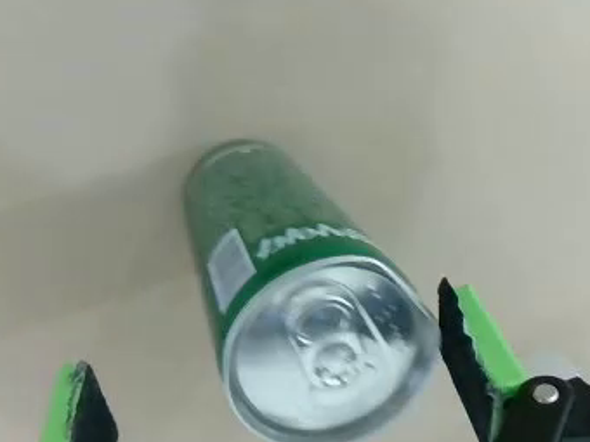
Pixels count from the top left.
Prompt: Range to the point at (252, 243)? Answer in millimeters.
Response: 155mm.

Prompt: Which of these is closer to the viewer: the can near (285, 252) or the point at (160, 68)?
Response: The can near (285, 252).

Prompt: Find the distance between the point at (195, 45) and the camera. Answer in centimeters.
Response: 24.2cm.

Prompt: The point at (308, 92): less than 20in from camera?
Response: Yep.

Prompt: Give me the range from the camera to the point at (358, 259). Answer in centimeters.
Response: 14.1cm.

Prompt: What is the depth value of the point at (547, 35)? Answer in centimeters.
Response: 27.8cm.

